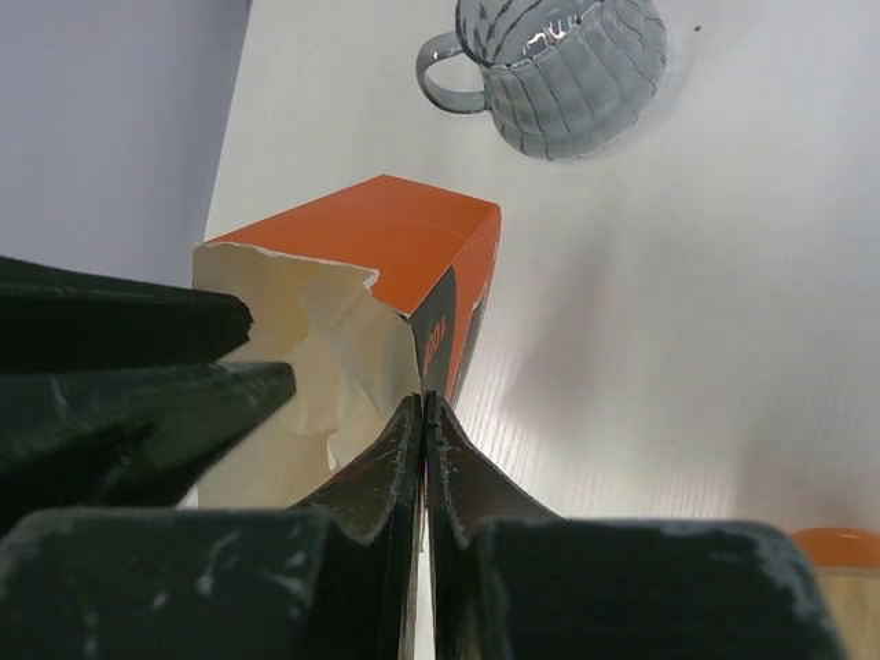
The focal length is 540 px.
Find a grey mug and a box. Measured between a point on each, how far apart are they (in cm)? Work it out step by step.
Grey mug: at (572, 69), depth ≈ 27.1 cm
Box: at (362, 285), depth ≈ 12.7 cm
Difference across the image ≈ 15.0 cm
Depth difference = 27.1 − 12.7 = 14.4 cm
Straight-line distance = √(difference across the image² + depth difference²) = √(15.0² + 14.4²) = 20.8 cm
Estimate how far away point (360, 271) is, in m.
0.127
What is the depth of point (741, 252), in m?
0.285
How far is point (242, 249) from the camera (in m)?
0.127
